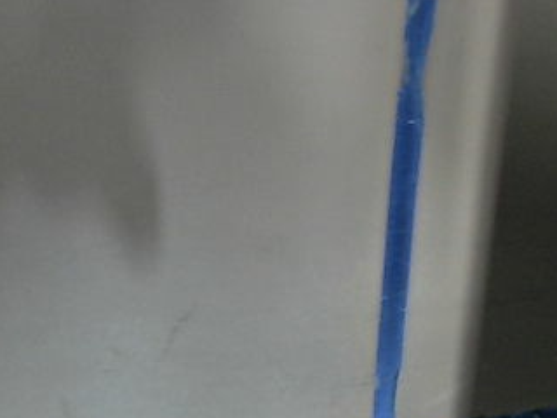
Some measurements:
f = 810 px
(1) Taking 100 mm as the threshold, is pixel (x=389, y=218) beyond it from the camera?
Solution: yes
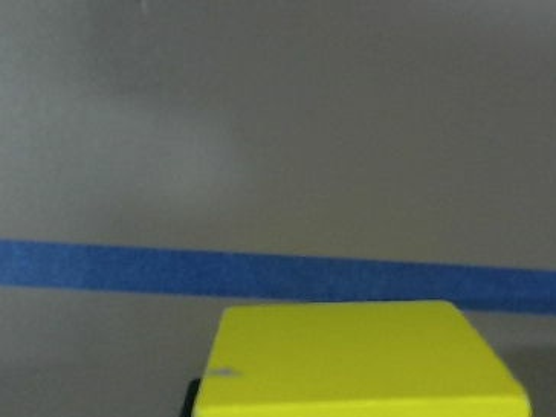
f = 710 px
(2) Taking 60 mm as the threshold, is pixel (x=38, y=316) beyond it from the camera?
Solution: yes
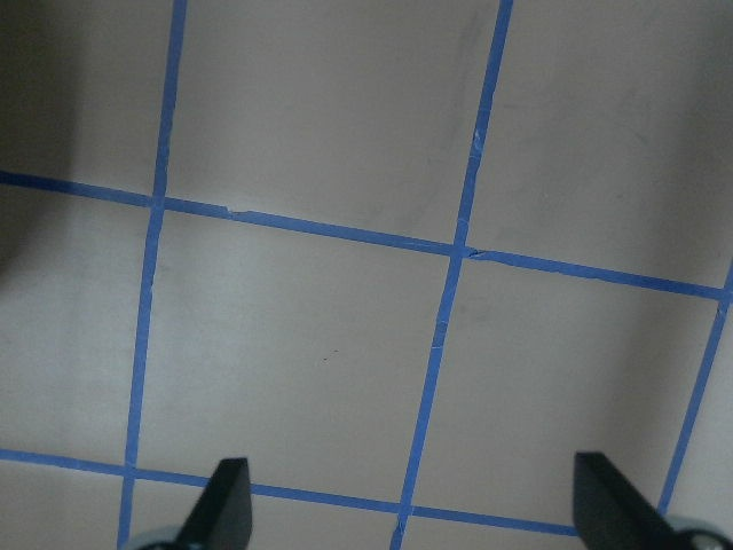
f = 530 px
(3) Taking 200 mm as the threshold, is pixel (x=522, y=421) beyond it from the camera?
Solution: yes
